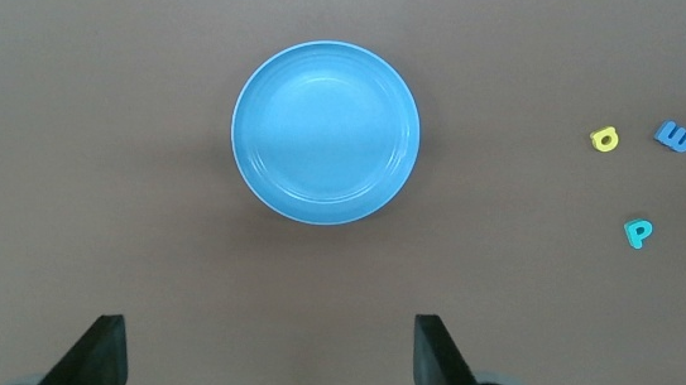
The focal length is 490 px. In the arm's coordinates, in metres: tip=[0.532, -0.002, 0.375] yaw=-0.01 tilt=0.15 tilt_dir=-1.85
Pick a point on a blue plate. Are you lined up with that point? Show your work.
Blue plate: pixel (325, 128)
Going straight down, the gripper lands at: (306, 118)
Error right in the picture ≈ 0.020 m
Error up in the picture ≈ -0.011 m
Picture right, in the arm's axes = (cos(yaw), sin(yaw)) = (cos(-0.01), sin(-0.01)) = (1.000, -0.010)
Picture up, in the arm's axes = (-sin(yaw), cos(yaw)) = (0.010, 1.000)
Move = error right × picture right + error up × picture up = 0.020 × (1.000, -0.010) + (-0.011) × (0.010, 1.000) = (0.020, -0.011) m
Target = tip + move = (0.532, -0.002) + (0.020, -0.011) = (0.552, -0.013) m
Length of the move = √(0.020² + (-0.011)²) = 0.023 m
Lined up (within 0.02 m)? 0.023 ≥ 0.02, so no
